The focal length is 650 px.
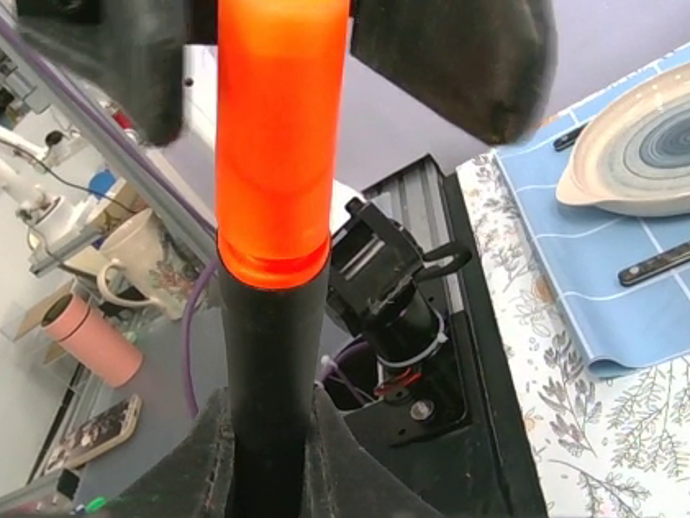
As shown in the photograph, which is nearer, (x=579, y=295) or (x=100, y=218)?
(x=579, y=295)

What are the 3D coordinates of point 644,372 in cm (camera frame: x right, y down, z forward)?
(19.6, 7.6, 43.6)

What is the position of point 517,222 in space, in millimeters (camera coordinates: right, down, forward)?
(160, -33, 629)

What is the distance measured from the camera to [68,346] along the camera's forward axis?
806mm

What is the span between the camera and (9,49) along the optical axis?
2.328 ft

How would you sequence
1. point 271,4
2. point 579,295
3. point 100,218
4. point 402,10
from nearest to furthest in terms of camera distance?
point 271,4
point 402,10
point 579,295
point 100,218

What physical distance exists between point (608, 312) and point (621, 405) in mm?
80

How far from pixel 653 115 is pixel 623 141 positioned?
0.118ft

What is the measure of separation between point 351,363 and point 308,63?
558mm

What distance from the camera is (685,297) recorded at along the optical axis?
18.18 inches

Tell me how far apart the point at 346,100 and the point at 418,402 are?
39.4 centimetres

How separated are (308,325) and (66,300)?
815 millimetres

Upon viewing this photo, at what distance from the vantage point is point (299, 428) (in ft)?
0.35

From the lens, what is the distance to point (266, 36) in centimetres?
7.0

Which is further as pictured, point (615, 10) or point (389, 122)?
point (389, 122)

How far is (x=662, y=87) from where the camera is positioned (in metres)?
0.63

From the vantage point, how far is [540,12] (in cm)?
8.1

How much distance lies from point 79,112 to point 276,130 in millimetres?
736

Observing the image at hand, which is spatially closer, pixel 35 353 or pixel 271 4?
pixel 271 4

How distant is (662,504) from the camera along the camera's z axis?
36.7cm

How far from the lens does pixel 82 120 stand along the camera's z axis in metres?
0.73

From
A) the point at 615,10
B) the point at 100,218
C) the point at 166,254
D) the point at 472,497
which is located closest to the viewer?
the point at 472,497

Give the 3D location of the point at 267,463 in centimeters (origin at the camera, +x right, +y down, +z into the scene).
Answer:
(-1.3, 3.5, 10.8)
